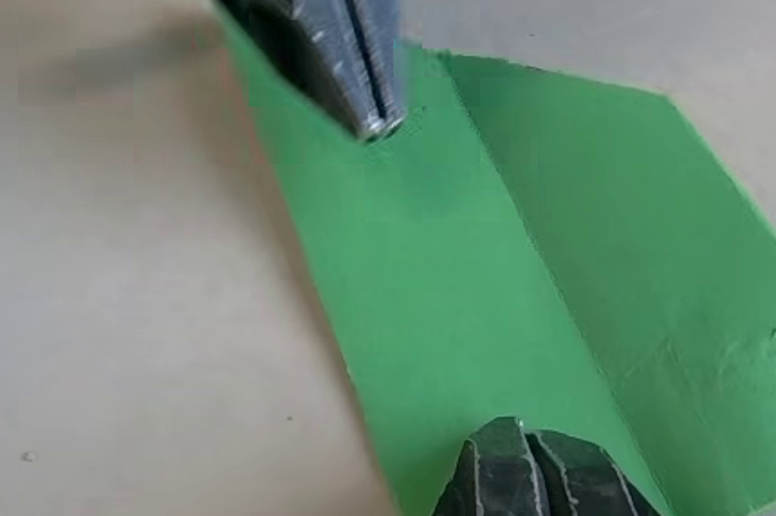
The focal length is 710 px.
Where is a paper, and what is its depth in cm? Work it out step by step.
Location: (542, 257)
Edge pixels: (334, 331), (736, 184)
Size in pixels = sqrt((736 - 334)^2 + (331 - 184)^2) = 428 px
True size ≈ 7.9 cm
Depth = focal length * true size / size in pixels = 710 * 7.9 / 428 = 13.1 cm
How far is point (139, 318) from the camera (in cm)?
11.9
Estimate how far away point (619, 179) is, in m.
0.133
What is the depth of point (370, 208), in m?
0.131
